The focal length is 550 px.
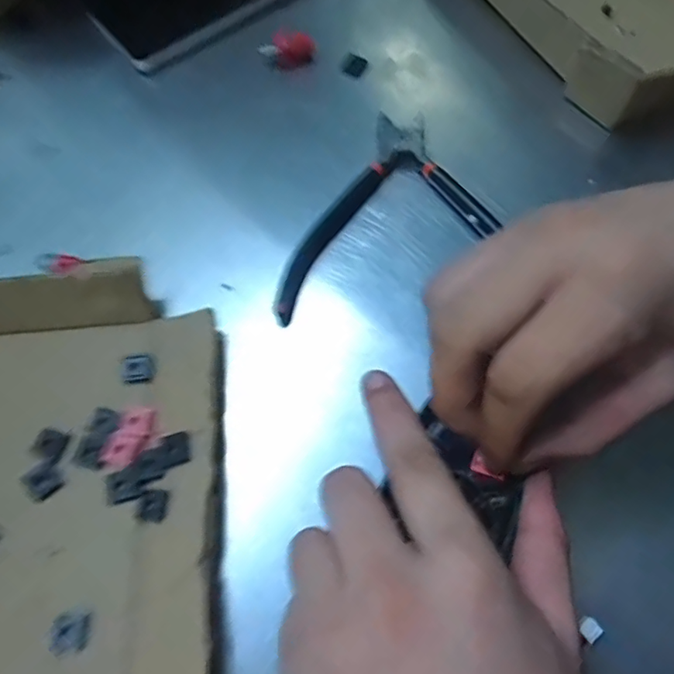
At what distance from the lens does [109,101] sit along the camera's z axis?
1.163 ft

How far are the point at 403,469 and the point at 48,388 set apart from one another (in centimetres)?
21.3

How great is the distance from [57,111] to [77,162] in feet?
0.142

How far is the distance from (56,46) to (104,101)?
0.056 m

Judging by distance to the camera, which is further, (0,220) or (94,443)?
(0,220)

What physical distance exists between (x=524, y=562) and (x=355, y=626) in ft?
0.225

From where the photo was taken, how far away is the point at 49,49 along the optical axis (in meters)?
0.365

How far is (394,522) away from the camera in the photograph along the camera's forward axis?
18.5 centimetres

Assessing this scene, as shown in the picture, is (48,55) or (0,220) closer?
(0,220)

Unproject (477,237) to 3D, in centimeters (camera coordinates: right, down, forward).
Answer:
(7.4, -5.2, 29.2)

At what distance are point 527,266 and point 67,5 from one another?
0.362 meters

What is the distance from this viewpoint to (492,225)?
0.288 meters

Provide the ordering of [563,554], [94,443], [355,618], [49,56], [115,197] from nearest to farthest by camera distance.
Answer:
[355,618], [563,554], [94,443], [115,197], [49,56]

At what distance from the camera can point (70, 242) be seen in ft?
1.020

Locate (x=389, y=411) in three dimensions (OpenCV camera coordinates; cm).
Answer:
(2.0, 2.9, 21.6)

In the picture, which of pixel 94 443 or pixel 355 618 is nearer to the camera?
pixel 355 618

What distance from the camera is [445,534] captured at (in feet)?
0.557

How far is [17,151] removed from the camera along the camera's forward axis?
343mm

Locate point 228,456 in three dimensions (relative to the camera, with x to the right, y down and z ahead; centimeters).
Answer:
(-5.2, 5.7, 26.5)

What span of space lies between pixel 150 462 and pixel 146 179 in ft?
0.588

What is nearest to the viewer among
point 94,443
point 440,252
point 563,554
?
point 563,554

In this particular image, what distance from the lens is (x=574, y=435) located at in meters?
0.195

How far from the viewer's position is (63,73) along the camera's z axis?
1.185 ft
